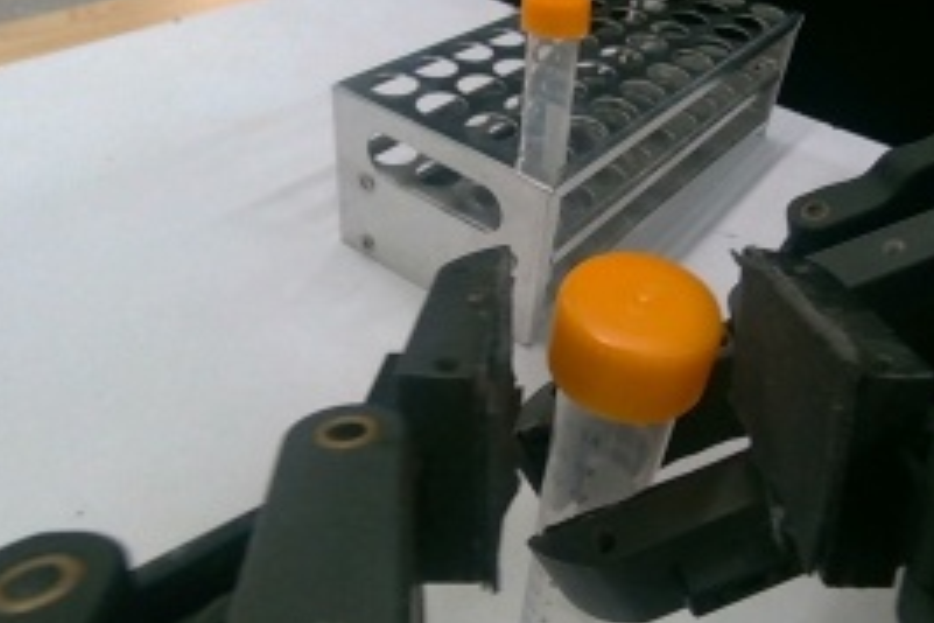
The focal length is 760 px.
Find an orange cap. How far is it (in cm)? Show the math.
Position in the image: (638, 327)
Endpoints: (554, 308), (712, 365)
Span in pixels = sqrt((712 - 554)^2 + (365 - 308)^2) = 168 px
Real span: about 2.1 cm
Distance = focal length * real span / span in pixels = 760 * 2.1 / 168 = 9.5 cm
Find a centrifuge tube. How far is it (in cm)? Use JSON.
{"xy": [557, 1], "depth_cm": 22.8}
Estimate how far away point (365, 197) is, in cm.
30.8
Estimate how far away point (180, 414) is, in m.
0.254
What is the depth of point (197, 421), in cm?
25.2
